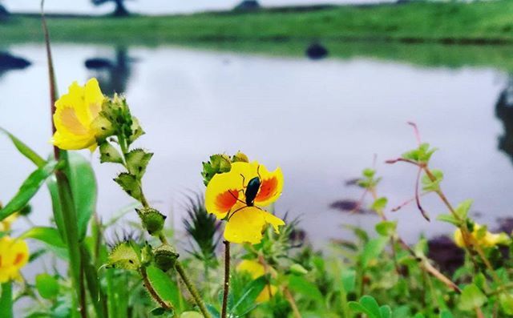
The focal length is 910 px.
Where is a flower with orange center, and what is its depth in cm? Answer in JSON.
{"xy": [244, 200], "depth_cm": 23.4}
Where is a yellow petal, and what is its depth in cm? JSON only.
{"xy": [226, 190], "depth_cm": 22.9}
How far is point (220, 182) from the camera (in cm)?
22.7
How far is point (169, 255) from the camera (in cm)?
22.0
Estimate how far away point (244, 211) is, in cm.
23.3
